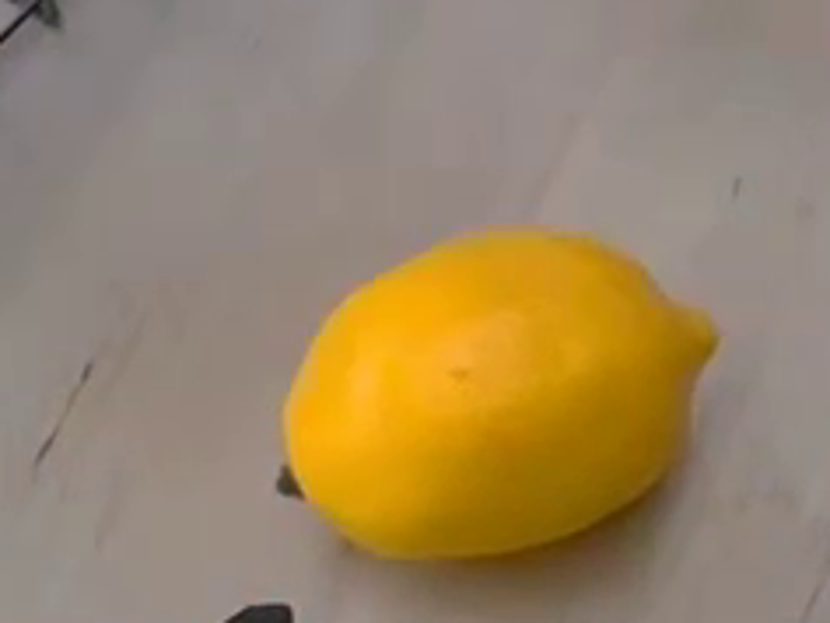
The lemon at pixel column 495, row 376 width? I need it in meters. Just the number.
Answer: 0.066
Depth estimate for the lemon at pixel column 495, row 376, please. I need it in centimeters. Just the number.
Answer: 17.0
